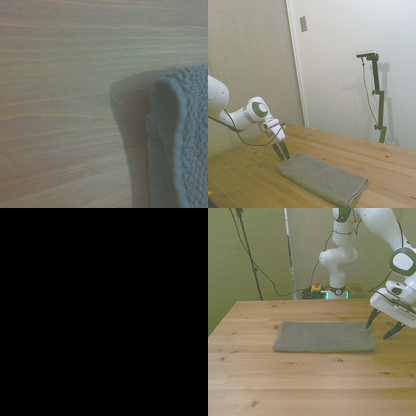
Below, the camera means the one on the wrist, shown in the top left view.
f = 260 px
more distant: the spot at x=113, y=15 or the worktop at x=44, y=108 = spot at x=113, y=15
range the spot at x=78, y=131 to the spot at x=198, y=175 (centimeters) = 7.7
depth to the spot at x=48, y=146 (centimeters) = 14.2
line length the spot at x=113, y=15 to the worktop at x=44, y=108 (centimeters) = 7.8
